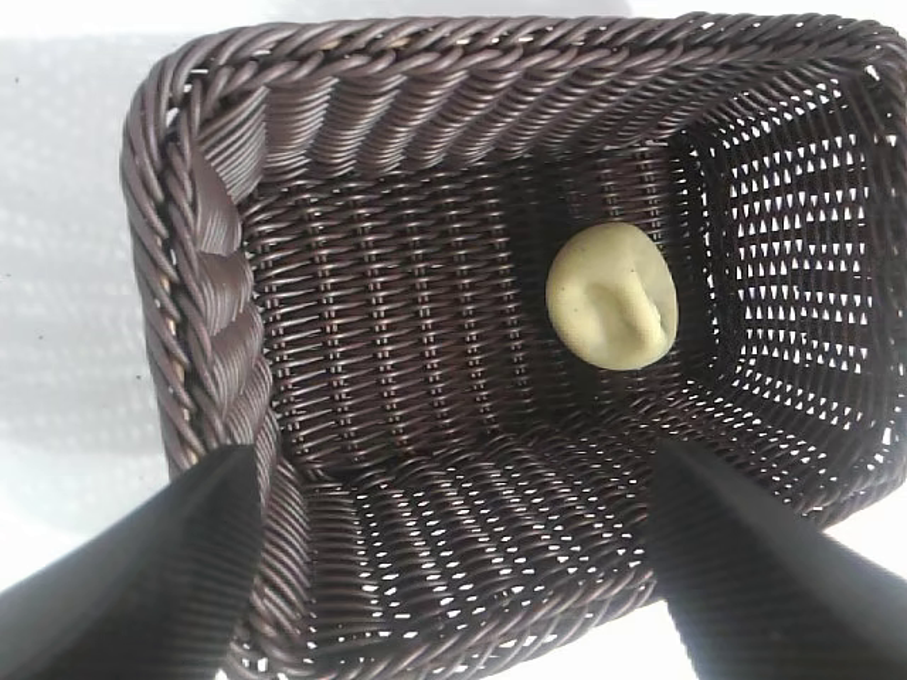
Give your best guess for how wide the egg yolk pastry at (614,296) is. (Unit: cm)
5.6 centimetres.

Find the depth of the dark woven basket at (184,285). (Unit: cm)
18.2 centimetres.

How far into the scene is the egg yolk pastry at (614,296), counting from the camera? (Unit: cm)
31.5 centimetres.

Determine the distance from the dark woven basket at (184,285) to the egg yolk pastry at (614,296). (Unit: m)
0.189 metres.

